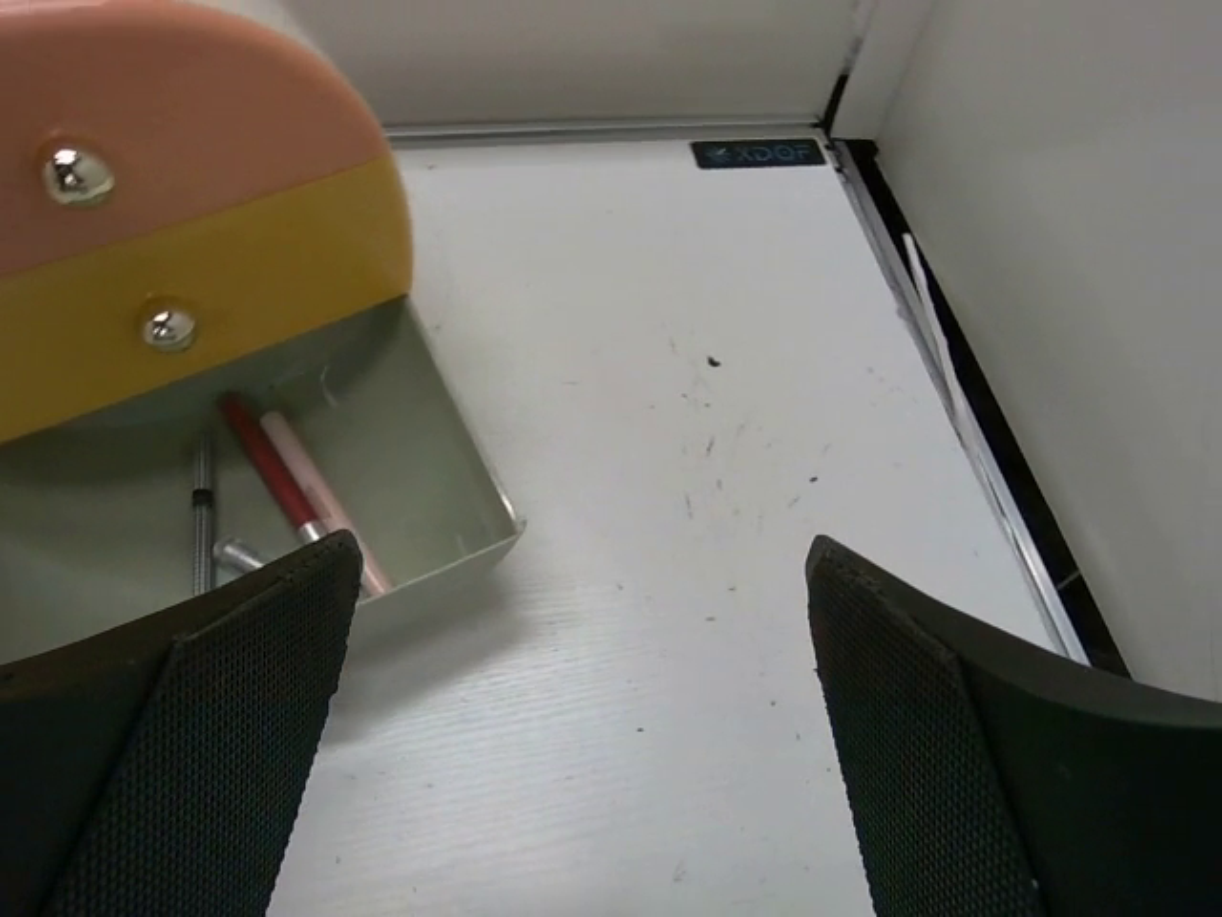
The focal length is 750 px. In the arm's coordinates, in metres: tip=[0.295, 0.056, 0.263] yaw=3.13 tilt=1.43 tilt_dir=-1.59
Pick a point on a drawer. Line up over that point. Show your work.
Drawer: at (430, 478)
Spot straight below the gripper: (563, 767)
Offset right in the picture: about -0.075 m
Offset up in the picture: about 0.131 m
Picture right, in the arm's axes = (cos(yaw), sin(yaw)) = (cos(3.13), sin(3.13)) = (-1.000, 0.012)
Picture up, in the arm's axes = (-sin(yaw), cos(yaw)) = (-0.012, -1.000)
Move = offset right * picture right + offset up * picture up = -0.075 * (-1.000, 0.012) + 0.131 * (-0.012, -1.000) = (0.073, -0.132) m
Goal = tip + move = (0.295, 0.056) + (0.073, -0.132) = (0.368, -0.076) m
Distance to move = sqrt(0.073^2 + (-0.132)^2) = 0.151 m
Lined up before the move (within 0.02 m)? 0.151 >= 0.02, so no
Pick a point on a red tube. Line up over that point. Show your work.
Red tube: at (258, 459)
Spot straight below the gripper: (563, 767)
Offset right in the picture: about -0.170 m
Offset up in the picture: about 0.146 m
Picture right, in the arm's axes = (cos(yaw), sin(yaw)) = (cos(3.13), sin(3.13)) = (-1.000, 0.012)
Picture up, in the arm's axes = (-sin(yaw), cos(yaw)) = (-0.012, -1.000)
Move = offset right * picture right + offset up * picture up = -0.170 * (-1.000, 0.012) + 0.146 * (-0.012, -1.000) = (0.168, -0.148) m
Goal = tip + move = (0.295, 0.056) + (0.168, -0.148) = (0.463, -0.092) m
Distance to move = sqrt(0.168^2 + (-0.148)^2) = 0.224 m
Lined up before the move (within 0.02 m)? 0.224 >= 0.02, so no
